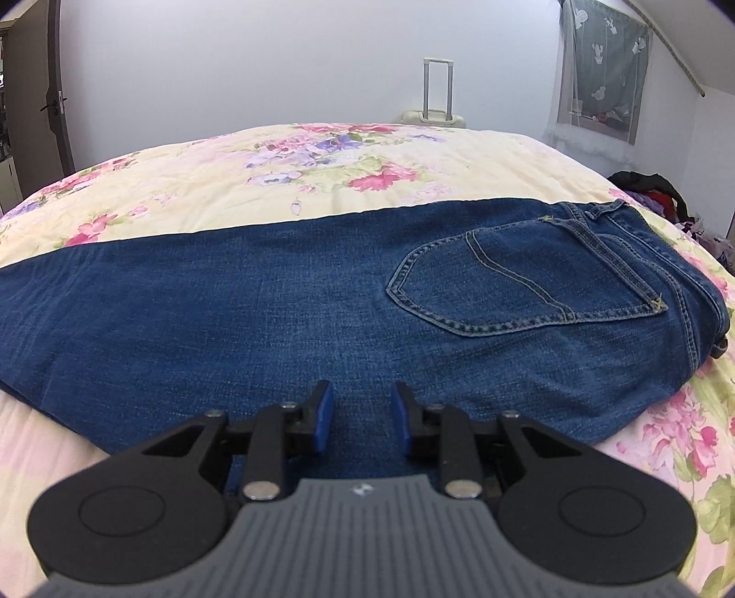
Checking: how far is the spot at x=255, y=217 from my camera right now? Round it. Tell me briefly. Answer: The spot at x=255, y=217 sits 37 centimeters from the camera.
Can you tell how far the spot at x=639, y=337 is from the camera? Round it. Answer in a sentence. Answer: From the viewpoint of this photo, the spot at x=639, y=337 is 16 centimeters away.
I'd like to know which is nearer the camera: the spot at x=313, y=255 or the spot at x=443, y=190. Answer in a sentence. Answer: The spot at x=313, y=255 and the spot at x=443, y=190 differ in depth, and the closer of them is the spot at x=313, y=255.
